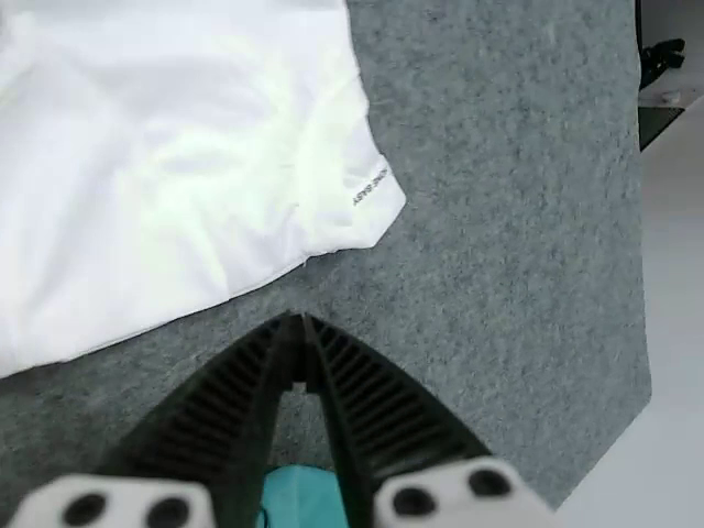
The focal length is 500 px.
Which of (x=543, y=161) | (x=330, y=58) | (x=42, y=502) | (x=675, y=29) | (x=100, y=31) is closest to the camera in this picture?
(x=42, y=502)

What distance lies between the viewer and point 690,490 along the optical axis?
1.511 ft

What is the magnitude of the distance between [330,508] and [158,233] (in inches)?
7.29

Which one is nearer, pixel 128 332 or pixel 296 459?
pixel 128 332

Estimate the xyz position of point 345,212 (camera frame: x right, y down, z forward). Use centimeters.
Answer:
(0.1, -2.6, 28.5)

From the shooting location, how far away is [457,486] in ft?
0.250

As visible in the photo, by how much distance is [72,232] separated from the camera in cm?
21.9

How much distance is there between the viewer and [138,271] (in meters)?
0.237

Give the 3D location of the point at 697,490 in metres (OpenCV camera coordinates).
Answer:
(0.327, 0.215, 0.457)

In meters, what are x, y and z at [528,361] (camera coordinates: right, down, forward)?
(0.157, 0.089, 0.428)

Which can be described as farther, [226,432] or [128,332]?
[128,332]

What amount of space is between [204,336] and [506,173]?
0.241 meters

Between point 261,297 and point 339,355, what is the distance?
0.168 metres

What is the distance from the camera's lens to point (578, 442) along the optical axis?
1.629ft

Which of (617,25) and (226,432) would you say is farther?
(617,25)

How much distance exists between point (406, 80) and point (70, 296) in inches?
8.46

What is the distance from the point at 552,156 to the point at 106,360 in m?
0.338

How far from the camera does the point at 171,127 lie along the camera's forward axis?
0.231 m

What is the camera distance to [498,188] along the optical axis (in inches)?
14.34

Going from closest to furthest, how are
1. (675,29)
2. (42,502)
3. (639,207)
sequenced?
(42,502) < (639,207) < (675,29)

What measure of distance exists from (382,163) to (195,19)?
124 mm

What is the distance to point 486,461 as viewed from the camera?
0.266ft

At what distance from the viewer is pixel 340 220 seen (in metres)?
0.284
